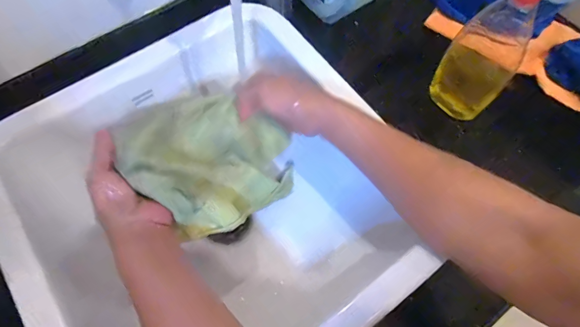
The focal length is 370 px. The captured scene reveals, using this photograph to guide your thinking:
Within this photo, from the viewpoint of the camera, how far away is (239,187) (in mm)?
430

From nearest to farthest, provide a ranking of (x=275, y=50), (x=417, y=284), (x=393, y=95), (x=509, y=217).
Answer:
(x=509, y=217)
(x=417, y=284)
(x=275, y=50)
(x=393, y=95)

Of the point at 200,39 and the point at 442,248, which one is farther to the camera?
the point at 200,39

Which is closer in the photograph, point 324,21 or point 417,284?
point 417,284

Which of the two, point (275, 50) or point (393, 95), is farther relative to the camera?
point (393, 95)

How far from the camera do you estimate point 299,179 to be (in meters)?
0.485

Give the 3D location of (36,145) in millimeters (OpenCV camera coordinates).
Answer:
(-266, -18, 388)

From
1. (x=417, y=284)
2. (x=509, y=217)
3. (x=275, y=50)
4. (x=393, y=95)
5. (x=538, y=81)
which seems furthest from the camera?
(x=393, y=95)

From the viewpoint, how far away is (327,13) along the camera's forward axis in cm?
63.5

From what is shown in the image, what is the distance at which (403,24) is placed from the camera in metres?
0.656

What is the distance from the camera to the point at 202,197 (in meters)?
0.384

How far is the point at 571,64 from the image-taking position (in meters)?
0.575

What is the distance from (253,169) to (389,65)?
390 mm

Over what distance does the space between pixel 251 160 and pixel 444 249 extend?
224mm

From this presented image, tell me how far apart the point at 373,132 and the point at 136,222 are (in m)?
0.239

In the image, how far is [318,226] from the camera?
1.499 feet

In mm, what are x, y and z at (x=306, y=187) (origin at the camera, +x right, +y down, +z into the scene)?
(21, 31, 478)

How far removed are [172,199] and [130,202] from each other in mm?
38

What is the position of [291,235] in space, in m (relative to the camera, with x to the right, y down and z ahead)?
(0.002, 0.089, 0.457)

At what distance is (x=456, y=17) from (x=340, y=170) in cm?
39.0

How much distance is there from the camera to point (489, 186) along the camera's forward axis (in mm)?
321

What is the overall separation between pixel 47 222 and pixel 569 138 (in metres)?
0.754

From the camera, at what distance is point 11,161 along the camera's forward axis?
37.0 cm
